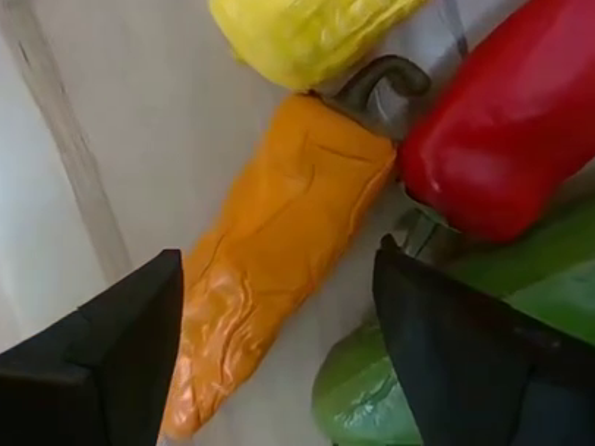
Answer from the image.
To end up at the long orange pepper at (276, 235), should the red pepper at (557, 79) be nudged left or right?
Left
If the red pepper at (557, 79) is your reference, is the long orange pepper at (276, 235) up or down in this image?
Down
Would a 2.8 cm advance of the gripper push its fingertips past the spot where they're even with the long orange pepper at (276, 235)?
Yes
